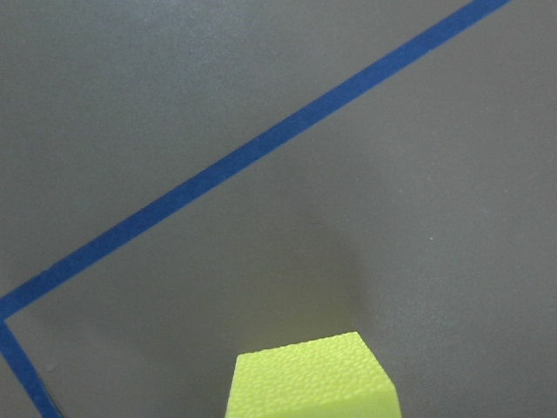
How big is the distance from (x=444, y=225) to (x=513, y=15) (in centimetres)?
11.2

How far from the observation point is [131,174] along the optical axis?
198 mm

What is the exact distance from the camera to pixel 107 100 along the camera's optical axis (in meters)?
0.197

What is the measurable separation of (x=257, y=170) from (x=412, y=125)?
0.081 meters

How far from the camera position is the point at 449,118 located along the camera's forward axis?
0.202 metres

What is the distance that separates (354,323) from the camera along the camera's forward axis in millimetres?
202

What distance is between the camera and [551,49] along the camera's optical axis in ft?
0.665

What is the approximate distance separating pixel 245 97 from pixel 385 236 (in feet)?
0.322

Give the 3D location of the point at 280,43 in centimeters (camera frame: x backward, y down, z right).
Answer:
(-19.9, -8.2, 0.1)

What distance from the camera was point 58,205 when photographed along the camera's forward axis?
0.648 feet

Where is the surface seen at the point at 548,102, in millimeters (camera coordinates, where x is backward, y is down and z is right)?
(-203, -53, 137)

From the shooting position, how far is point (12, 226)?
0.197 meters

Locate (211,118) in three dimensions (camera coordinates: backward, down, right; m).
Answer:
(-0.199, -0.044, -0.033)

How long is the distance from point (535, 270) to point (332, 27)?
0.160m

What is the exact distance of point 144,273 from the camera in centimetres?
19.9

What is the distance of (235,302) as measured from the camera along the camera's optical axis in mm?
200

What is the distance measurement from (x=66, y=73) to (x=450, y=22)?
0.192 meters

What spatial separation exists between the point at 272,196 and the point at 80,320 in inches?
4.47
